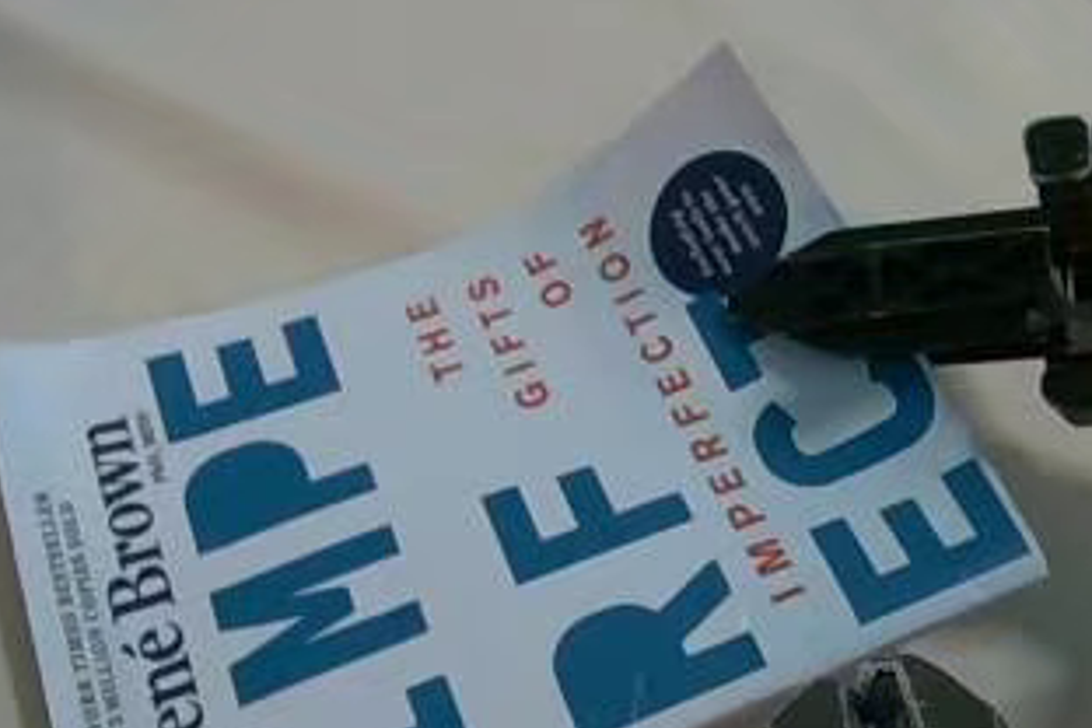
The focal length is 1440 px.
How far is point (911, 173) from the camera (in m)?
0.424
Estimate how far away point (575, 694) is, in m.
0.287
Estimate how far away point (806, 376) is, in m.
0.321
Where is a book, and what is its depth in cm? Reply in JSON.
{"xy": [404, 544], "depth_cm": 30.1}
